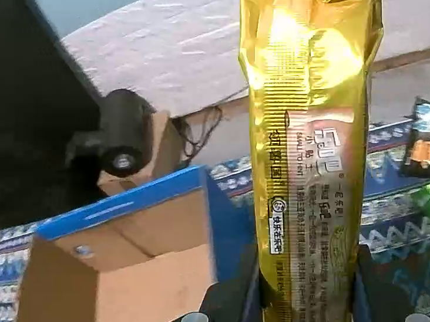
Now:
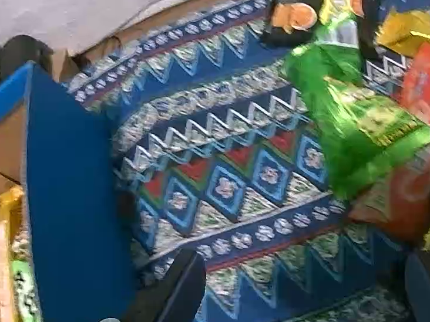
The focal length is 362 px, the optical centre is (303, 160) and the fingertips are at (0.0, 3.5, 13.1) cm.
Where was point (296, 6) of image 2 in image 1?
out of view
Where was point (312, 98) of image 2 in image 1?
out of view
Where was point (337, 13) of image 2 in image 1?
out of view
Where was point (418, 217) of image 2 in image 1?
out of view
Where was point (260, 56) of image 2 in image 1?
[396, 182]
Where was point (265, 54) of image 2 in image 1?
[401, 181]
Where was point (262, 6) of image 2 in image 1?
[399, 135]
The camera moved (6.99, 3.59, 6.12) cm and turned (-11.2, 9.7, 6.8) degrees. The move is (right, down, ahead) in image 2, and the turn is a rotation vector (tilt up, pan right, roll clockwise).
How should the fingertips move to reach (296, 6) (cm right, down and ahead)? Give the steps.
In image 1: out of view, so can't triangulate
Estimated depth: about 29.3 cm
Right of the camera: about -0.5 cm
Down from the camera: about -13.4 cm
Offset = (right, down, depth) - fingertips = (-0.5, -13.4, 29.3) - (0.0, 3.5, 13.1) = (-0.5, -16.9, 16.2) cm
Between the fingers? no
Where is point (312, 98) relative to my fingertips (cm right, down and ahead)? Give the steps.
In image 1: out of view, so can't triangulate
Estimated depth: about 24.1 cm
Right of the camera = (x - centre x) * depth / focal length = (312 - 303) * 24.1 / 362 = 0.6 cm
Down from the camera = (y - centre y) * depth / focal length = (98 - 160) * 24.1 / 362 = -4.1 cm
Offset = (right, down, depth) - fingertips = (0.6, -4.1, 24.1) - (0.0, 3.5, 13.1) = (0.6, -7.6, 11.0) cm
Between the fingers? no
